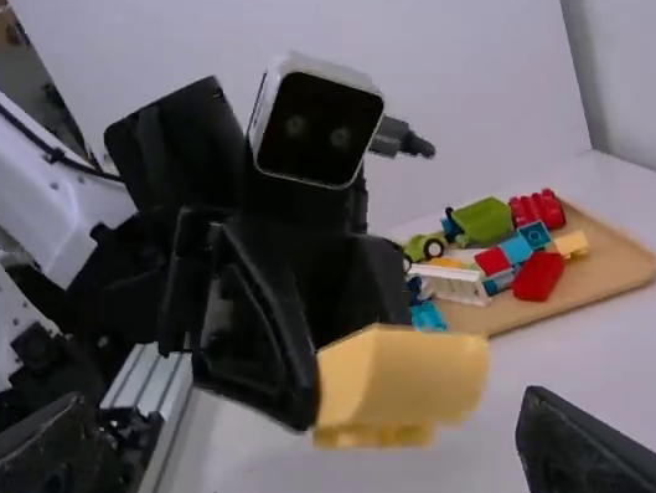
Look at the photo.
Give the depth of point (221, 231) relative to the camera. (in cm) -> 17.4
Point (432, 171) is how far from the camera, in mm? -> 826
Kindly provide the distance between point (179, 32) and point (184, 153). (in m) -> 0.578
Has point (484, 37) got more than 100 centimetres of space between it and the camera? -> nope
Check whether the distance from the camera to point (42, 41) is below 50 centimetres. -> nope
